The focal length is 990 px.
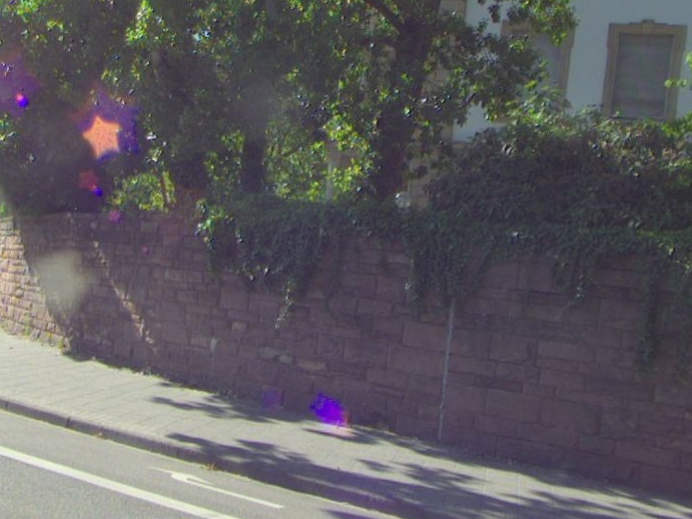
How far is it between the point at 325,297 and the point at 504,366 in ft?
8.06

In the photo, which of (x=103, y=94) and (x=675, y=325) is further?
(x=103, y=94)

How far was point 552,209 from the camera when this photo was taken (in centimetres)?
1142

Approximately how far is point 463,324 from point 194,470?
391 cm

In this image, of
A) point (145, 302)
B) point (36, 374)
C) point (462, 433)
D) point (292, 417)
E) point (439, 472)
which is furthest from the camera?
point (145, 302)

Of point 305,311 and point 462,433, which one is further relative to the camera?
point 305,311

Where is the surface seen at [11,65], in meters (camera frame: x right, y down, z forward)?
(-5.74, -3.23, 16.40)

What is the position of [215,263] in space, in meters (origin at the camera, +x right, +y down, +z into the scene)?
(-1.83, 0.04, 13.66)

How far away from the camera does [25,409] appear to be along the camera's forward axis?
10.5 metres

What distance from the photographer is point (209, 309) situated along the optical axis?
13961 mm

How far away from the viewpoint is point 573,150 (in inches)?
453

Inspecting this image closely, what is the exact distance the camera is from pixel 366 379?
12.2m

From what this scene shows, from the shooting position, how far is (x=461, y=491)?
916 centimetres

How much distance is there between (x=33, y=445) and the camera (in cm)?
868

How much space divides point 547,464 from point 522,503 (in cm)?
195

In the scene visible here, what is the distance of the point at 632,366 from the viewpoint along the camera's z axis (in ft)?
34.6

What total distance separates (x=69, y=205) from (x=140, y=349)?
4.09 metres

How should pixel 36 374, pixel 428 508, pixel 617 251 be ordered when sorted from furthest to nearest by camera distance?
pixel 36 374 > pixel 617 251 > pixel 428 508

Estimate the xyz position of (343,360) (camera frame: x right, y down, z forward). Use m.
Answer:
(-0.06, 1.20, 12.36)

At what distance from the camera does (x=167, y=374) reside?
14.5m

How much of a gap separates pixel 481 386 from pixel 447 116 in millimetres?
7627

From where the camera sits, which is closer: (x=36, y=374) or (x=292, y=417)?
(x=292, y=417)

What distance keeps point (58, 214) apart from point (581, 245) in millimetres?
11724
